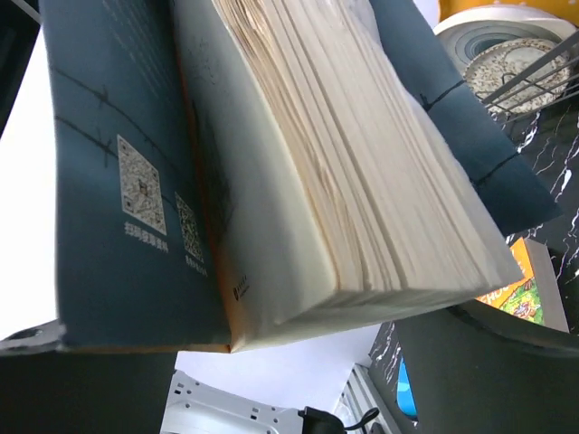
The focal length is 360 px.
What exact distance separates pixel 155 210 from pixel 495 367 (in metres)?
0.076

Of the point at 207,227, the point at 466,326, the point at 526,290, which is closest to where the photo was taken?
the point at 466,326

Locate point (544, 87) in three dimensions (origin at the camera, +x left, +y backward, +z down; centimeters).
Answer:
(-31.0, -43.2, -16.5)

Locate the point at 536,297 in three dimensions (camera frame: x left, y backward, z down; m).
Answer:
(-0.236, -0.338, 0.074)

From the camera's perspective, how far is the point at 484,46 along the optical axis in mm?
469

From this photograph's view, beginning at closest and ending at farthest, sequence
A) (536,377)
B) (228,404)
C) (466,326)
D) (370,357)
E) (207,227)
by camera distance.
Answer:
(536,377) < (466,326) < (207,227) < (228,404) < (370,357)

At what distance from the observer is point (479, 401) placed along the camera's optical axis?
7.4 cm

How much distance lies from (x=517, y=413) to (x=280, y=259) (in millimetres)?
51

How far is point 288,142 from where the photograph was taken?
0.065 metres

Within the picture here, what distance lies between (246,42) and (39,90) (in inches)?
34.50

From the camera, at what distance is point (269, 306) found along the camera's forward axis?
77 millimetres

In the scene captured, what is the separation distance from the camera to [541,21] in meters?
0.378

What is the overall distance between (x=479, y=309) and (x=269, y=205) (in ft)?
0.179

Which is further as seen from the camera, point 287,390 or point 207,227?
point 287,390

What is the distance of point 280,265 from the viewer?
0.071m

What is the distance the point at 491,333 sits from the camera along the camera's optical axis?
6.8 centimetres

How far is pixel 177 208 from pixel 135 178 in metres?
0.016

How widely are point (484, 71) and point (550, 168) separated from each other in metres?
0.163

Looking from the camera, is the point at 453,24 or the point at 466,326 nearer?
the point at 466,326

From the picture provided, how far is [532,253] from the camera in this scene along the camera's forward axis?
370 mm

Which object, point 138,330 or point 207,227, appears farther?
point 207,227

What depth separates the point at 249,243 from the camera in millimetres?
82

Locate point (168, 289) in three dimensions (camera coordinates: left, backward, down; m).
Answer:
(0.027, -0.076, 0.015)
